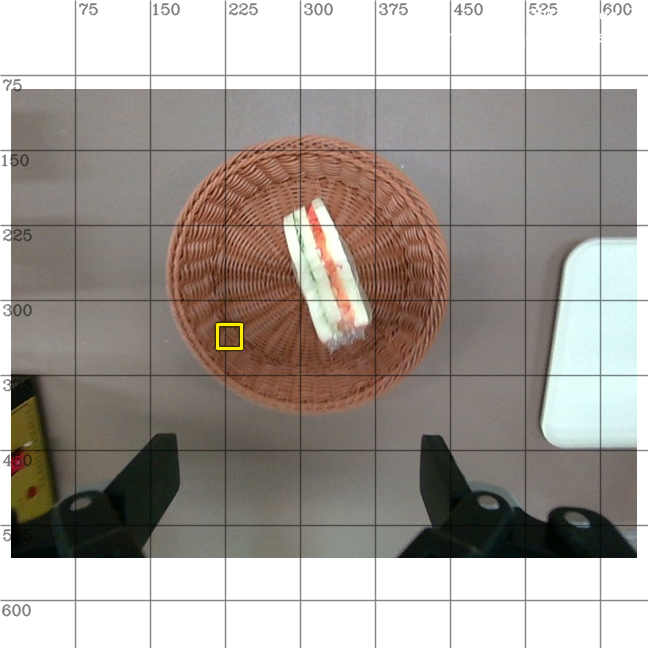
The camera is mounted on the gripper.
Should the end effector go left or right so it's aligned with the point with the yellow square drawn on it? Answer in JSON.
{"value": "left"}
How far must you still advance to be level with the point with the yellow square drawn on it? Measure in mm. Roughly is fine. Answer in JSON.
{"value_mm": 320}
